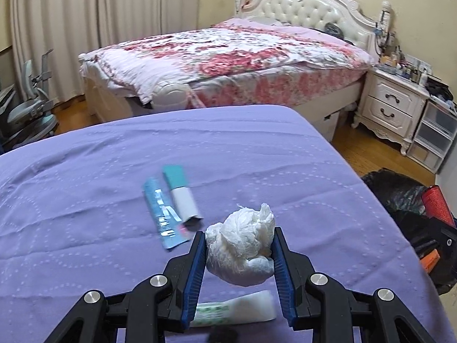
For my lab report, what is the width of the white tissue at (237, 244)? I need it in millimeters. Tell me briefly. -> roughly 30 mm
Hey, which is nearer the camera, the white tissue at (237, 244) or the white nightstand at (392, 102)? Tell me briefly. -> The white tissue.
